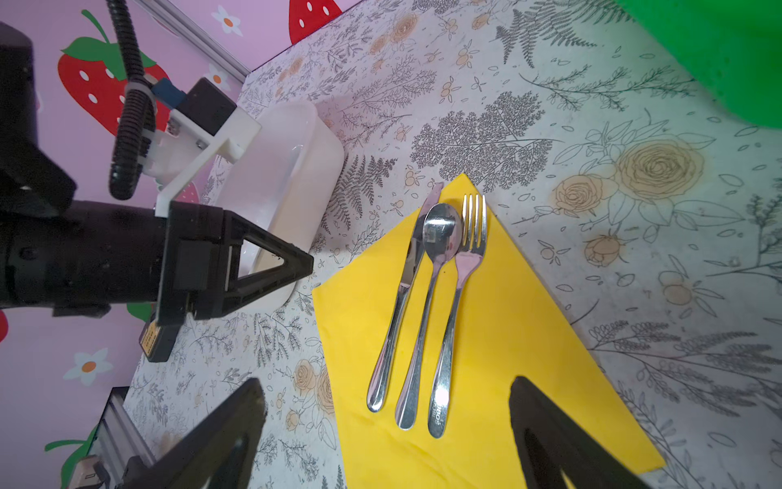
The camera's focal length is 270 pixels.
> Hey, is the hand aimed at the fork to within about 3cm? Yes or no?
no
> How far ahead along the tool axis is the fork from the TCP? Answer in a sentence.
The fork lies ahead of the gripper tips, along the gripper axis, by 12.5cm.
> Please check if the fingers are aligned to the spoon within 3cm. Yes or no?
no
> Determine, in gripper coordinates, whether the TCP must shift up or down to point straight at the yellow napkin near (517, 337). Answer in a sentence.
For pointing at the yellow napkin near (517, 337), the required vertical shift in the gripper's frame is down.
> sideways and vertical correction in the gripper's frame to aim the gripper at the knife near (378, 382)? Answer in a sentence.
To line the gripper up with the knife near (378, 382) in its own frame, it should move 0.4cm to the left and 11.5cm down.
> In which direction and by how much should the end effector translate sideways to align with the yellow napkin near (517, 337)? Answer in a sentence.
The side offset from the fingertips to the yellow napkin works out to 8.8cm to the right.
